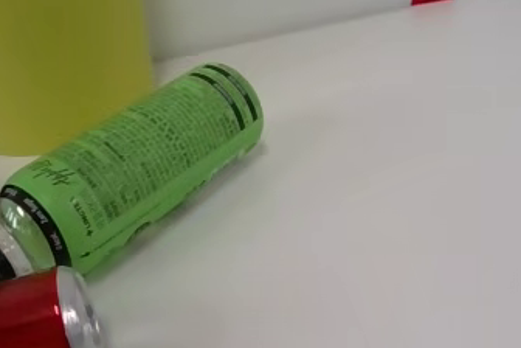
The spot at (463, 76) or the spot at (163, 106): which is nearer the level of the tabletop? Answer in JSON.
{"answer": "spot at (463, 76)"}
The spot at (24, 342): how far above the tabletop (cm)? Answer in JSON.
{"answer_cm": 4.5}
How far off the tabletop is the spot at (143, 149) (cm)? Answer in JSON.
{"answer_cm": 5.3}
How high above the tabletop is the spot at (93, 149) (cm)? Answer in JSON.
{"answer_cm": 6.2}
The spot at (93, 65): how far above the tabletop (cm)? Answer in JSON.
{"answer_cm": 5.7}
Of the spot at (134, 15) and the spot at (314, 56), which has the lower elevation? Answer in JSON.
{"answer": "spot at (314, 56)"}
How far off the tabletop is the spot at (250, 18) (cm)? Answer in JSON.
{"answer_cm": 2.0}
